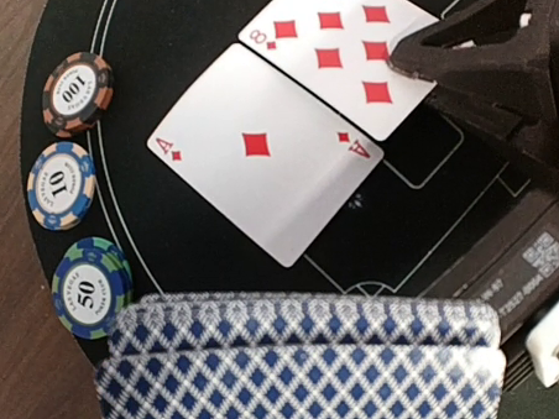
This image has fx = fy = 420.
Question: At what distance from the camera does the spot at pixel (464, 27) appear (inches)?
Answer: I'd estimate 5.2 inches.

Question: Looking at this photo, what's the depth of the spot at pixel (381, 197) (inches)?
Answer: About 6.4 inches from the camera.

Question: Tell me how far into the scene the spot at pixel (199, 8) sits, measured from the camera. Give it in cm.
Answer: Approximately 18.6 centimeters.

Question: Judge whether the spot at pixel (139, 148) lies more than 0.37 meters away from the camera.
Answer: No.

